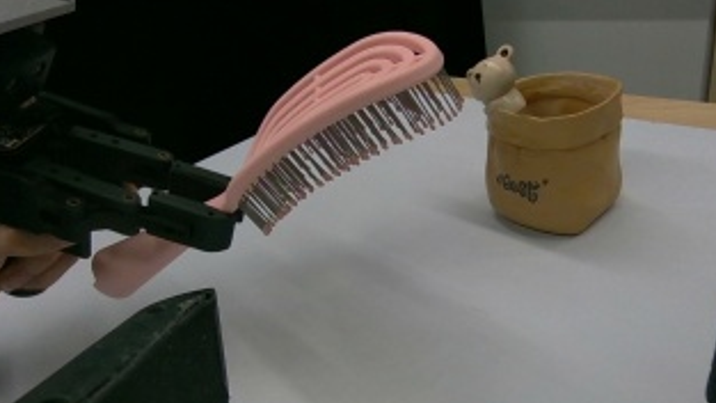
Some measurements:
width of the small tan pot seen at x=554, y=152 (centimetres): 7.5
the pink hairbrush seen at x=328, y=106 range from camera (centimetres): 19.8
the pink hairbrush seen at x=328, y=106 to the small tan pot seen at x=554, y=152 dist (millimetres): 132
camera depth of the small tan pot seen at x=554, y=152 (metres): 0.270
